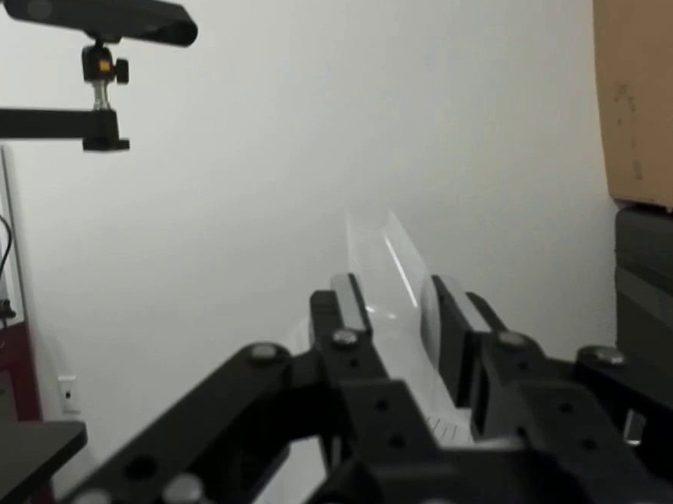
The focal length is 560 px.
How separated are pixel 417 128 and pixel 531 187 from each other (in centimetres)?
28.4

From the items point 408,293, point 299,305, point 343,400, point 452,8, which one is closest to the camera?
point 343,400

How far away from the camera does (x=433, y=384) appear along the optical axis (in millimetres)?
153

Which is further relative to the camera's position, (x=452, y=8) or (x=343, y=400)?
(x=452, y=8)

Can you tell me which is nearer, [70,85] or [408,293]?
[408,293]

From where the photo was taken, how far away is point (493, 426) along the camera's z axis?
116 millimetres

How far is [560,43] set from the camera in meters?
1.217

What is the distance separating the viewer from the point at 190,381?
152.3 centimetres

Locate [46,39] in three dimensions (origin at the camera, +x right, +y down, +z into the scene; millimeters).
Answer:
(-699, -512, 1290)

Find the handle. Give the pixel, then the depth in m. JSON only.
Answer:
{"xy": [391, 311], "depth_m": 0.173}

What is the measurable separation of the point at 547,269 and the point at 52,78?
4.092ft

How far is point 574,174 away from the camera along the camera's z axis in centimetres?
125.9

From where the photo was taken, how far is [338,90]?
131.4cm

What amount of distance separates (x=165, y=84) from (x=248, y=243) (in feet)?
1.486

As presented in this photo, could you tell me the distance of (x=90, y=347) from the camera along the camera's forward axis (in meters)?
1.563

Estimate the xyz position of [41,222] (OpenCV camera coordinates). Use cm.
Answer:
(-83.3, -8.3, 151.4)

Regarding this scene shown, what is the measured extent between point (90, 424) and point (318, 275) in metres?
0.856

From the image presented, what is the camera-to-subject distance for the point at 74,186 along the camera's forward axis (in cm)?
147.5
